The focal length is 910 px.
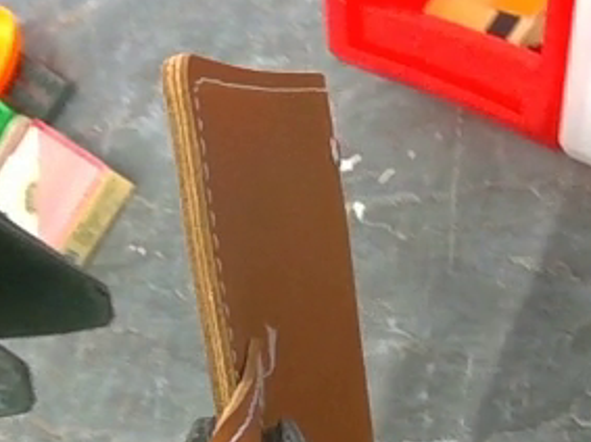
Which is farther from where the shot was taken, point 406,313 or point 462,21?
point 462,21

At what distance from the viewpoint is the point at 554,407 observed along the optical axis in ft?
0.949

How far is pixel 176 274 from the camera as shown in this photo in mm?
422

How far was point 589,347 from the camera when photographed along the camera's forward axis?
11.50 inches

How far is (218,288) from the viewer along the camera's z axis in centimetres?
11.5

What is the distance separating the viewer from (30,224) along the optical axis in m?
0.477

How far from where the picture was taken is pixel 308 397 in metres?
0.143

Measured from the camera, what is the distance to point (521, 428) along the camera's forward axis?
29.2cm

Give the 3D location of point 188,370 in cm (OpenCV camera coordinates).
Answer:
(-4.7, 6.6, 39.0)

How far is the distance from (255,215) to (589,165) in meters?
0.190

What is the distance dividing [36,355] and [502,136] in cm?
25.9

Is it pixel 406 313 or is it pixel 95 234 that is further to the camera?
pixel 95 234

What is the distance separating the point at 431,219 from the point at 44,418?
216 millimetres

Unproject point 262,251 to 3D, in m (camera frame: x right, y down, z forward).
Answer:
(-0.005, 0.005, 0.130)

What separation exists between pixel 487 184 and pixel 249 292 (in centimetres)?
23.5

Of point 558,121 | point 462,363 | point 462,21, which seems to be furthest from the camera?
point 462,21

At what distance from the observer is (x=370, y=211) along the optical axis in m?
0.370

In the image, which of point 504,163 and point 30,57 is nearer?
point 504,163

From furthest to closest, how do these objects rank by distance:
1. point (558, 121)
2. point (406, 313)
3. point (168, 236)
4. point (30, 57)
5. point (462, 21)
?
point (30, 57)
point (168, 236)
point (462, 21)
point (406, 313)
point (558, 121)

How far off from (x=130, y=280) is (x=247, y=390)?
33.6 cm

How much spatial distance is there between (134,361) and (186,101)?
31.3cm

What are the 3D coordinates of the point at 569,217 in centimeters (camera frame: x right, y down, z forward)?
(9.4, 0.0, 31.7)

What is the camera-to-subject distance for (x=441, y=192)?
0.354 meters
